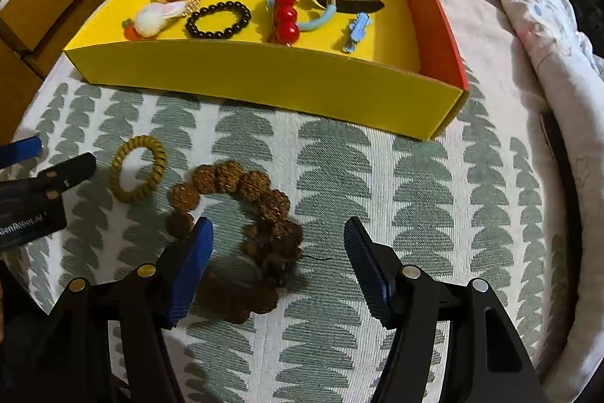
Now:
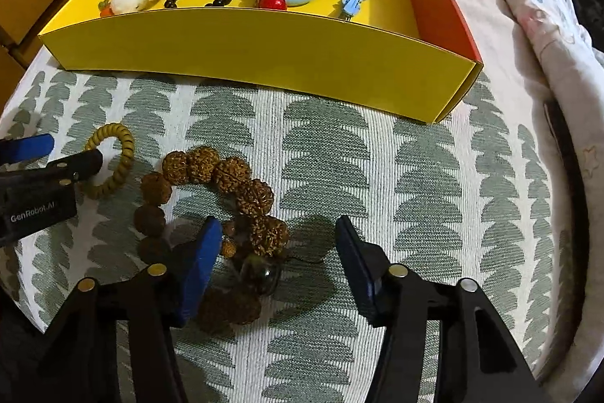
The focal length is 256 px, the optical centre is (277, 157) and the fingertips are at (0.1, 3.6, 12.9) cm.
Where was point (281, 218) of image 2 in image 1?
[296, 222]
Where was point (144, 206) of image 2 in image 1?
[173, 212]
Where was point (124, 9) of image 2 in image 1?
[147, 29]
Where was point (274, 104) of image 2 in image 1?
[290, 124]
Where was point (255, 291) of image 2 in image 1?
[273, 285]
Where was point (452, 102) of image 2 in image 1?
[444, 123]
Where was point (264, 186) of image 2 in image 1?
[282, 195]
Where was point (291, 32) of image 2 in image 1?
[305, 66]
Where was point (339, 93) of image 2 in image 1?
[345, 115]
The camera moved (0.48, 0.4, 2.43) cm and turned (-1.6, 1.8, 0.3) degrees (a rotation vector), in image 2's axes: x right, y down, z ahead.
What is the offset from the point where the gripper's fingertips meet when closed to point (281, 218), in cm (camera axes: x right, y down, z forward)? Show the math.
Match in image 1: (296, 222)
Lens distortion: small
Corrected for the turn = (296, 222) rotated by (1.6, -1.8, -0.3) degrees = (288, 214)
Disparity in x = 288 - 281 = 7 px, too small to triangulate
Depth by eye ≈ 13.4 cm
Right of the camera = (x - centre x) * depth / focal length = (281 - 277) * 13.4 / 256 = 0.2 cm
Down from the camera = (y - centre y) * depth / focal length = (218 - 157) * 13.4 / 256 = 3.2 cm
Offset = (right, down, depth) - fingertips = (0.2, 3.2, 13.4) - (0.1, 3.6, 12.9) = (0.1, -0.4, 0.5) cm
Between the fingers? maybe
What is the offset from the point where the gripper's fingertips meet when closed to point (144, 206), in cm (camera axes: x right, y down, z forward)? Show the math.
Match in image 1: (173, 212)
Lens distortion: too large to triangulate
Depth by eye ≈ 13.2 cm
Right of the camera ≈ -7.8 cm
Down from the camera ≈ 2.9 cm
Offset = (right, down, depth) - fingertips = (-7.8, 2.9, 13.2) - (0.1, 3.6, 12.9) = (-7.9, -0.7, 0.3) cm
Between the fingers? no
